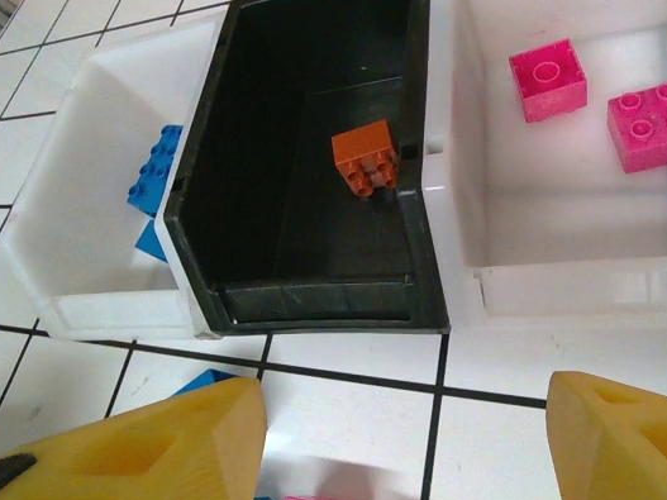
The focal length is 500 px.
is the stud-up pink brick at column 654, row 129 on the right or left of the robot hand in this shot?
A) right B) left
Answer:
A
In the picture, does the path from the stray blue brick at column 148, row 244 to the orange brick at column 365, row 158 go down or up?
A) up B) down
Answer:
A
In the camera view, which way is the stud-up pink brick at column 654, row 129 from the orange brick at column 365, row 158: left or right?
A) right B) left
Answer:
A
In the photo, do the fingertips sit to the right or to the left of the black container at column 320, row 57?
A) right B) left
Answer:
A
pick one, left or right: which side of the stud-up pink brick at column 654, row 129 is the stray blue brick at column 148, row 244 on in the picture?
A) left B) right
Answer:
A
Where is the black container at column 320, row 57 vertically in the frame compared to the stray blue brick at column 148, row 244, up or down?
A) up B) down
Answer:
A
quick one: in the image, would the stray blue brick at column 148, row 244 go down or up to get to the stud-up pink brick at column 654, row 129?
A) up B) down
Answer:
A
